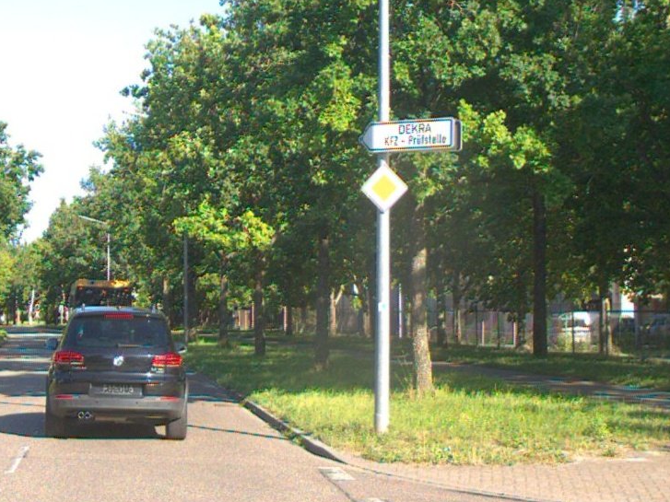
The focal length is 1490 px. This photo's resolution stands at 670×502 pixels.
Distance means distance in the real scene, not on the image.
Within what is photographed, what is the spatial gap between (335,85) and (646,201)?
68.2 ft

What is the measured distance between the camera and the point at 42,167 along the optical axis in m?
77.0

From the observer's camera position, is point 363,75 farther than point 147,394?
Yes

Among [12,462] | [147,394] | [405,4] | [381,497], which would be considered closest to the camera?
[381,497]

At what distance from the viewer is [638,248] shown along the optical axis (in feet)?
135

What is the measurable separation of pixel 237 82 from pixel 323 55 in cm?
1336

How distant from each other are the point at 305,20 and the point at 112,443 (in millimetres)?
7421

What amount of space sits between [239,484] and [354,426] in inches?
187

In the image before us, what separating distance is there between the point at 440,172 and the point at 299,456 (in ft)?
23.6

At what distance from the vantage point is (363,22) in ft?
79.5

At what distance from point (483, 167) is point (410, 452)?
273 inches

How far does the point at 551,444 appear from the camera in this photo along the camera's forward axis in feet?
57.5

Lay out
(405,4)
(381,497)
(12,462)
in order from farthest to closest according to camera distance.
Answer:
(405,4), (12,462), (381,497)

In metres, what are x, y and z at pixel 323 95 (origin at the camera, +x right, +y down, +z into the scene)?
(-0.18, -2.19, 22.21)

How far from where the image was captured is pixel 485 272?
6126cm

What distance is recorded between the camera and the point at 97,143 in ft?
201

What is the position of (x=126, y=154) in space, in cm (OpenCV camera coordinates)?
(-862, -384, 6122)

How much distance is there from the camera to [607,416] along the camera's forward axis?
64.6 ft

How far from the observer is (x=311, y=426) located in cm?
2017

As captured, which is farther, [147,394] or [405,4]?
[405,4]

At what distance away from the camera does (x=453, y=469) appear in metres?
16.1

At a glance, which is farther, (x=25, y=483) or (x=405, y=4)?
(x=405, y=4)

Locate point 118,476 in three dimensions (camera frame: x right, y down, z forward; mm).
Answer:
(-2112, 2104, 14365)
